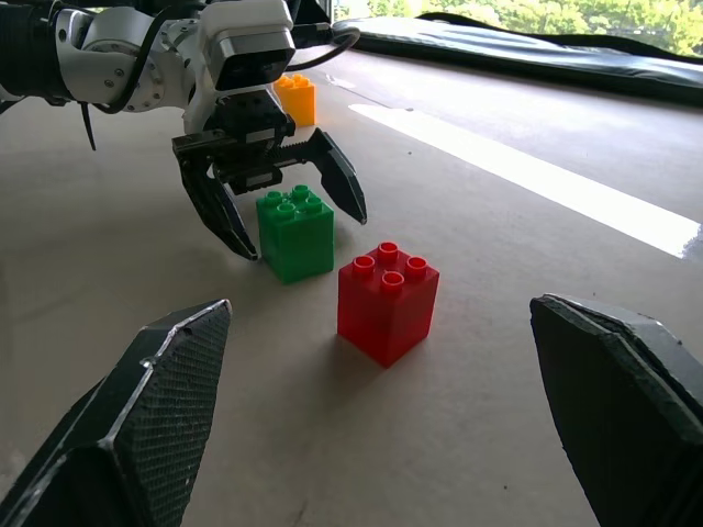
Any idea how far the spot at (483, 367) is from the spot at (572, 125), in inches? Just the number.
13.8
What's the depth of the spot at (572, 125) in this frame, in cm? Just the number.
42.9
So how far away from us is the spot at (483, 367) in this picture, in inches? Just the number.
7.2
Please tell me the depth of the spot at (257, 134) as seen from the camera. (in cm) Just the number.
26.1
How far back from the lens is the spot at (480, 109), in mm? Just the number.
473
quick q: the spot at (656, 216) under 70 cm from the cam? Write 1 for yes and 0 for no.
1
